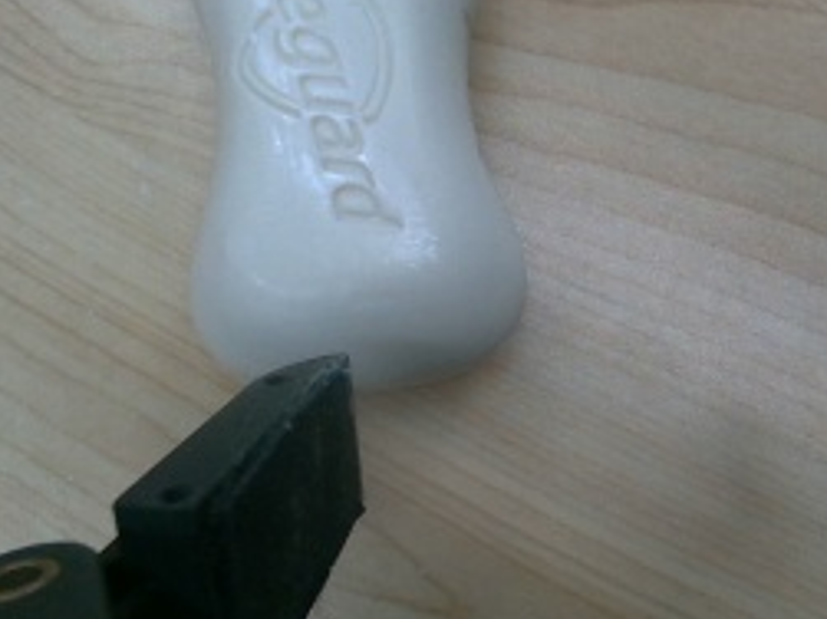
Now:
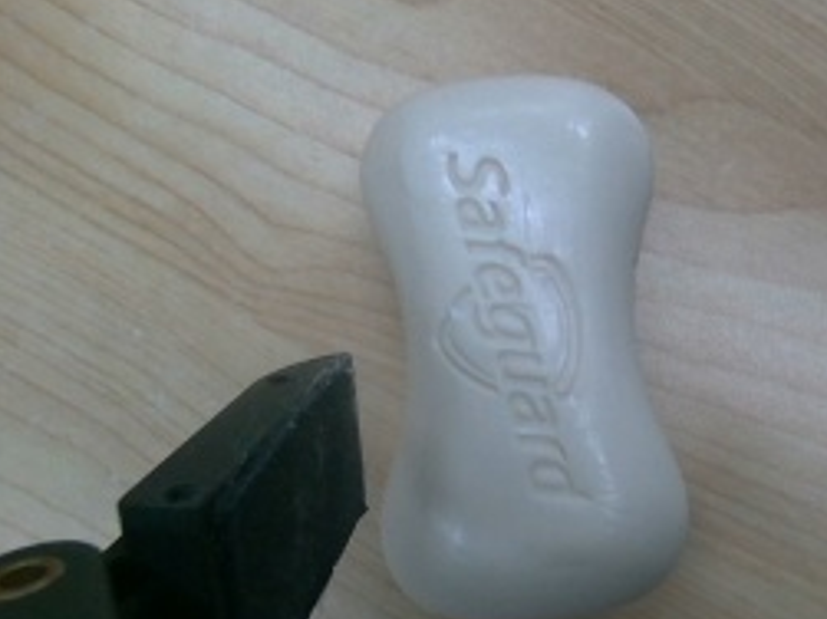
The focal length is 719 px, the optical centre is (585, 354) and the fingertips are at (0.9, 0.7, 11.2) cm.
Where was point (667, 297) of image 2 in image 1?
[519, 88]
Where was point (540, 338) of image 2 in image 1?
[345, 62]
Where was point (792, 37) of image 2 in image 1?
out of view
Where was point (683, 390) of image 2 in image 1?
[538, 180]
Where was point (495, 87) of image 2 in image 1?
out of view
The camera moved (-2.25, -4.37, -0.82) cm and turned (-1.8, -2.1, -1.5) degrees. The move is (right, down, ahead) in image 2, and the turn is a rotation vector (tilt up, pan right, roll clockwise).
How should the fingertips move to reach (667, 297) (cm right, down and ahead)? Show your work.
Same point in image 1: (519, 88)
Lens distortion: small
With the camera's turn undone = (519, 88) rotated by (1.8, 2.1, 1.5) degrees = (552, 61)
Shift in y = 61 - 297 = -236 px
Pixels from centre = 61 - 354 = -293 px
Depth = (focal length * move down - pixels from centre * move ahead) / shift = (719 * (-4.37) - (-293) * (-0.82)) / (-236) = (-3142.03 - 240.26) / (-236) = -3382.29 / (-236) = 14.3 cm
Right of the camera = (x - centre x) * depth / focal length = (667 - 585) * 14.3 / 719 = 1.6 cm
Down from the camera = (y - centre y) * depth / focal length = (297 - 354) * 14.3 / 719 = -1.1 cm
From the fingertips = (right, down, depth) - fingertips = (1.6, -1.1, 14.3) - (0.9, 0.7, 11.2) = (0.7, -1.8, 3.1) cm
If I closed now, would that point be between the fingertips? no
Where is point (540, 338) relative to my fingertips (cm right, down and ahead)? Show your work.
Same point in image 1: (345, 62)
Lens distortion: small
With the camera's turn undone = (345, 62) rotated by (1.8, 2.1, 1.5) degrees = (379, 33)
Shift in y = 33 - 338 = -305 px
Pixels from centre = 33 - 354 = -321 px
Depth = (focal length * move down - pixels from centre * move ahead) / shift = (719 * (-4.37) - (-321) * (-0.82)) / (-305) = (-3142.03 - 263.22) / (-305) = -3405.25 / (-305) = 11.2 cm
Right of the camera = (x - centre x) * depth / focal length = (540 - 585) * 11.2 / 719 = -0.7 cm
Down from the camera = (y - centre y) * depth / focal length = (338 - 354) * 11.2 / 719 = -0.2 cm
From the fingertips = (right, down, depth) - fingertips = (-0.7, -0.2, 11.2) - (0.9, 0.7, 11.2) = (-1.6, -0.9, 0.0) cm
If I closed now, would that point be between the fingertips? yes
